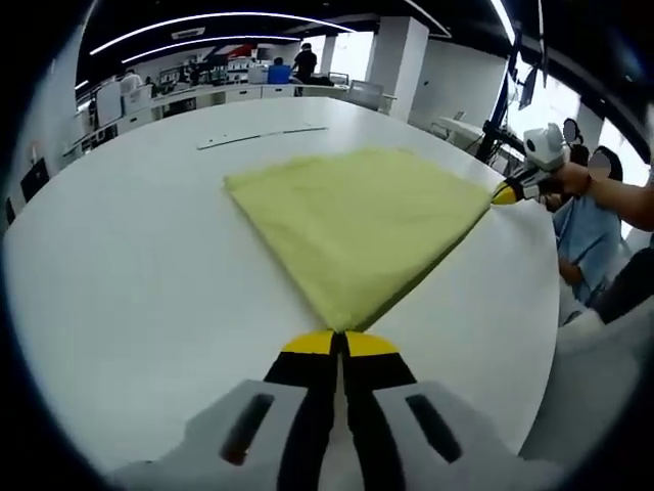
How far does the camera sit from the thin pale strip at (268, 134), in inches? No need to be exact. 15
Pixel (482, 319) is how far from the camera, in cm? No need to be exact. 15
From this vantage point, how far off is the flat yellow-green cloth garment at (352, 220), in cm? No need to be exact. 21
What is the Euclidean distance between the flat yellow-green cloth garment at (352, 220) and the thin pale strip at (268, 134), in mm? 315
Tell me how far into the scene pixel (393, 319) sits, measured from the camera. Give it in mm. 144
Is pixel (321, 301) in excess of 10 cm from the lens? Yes
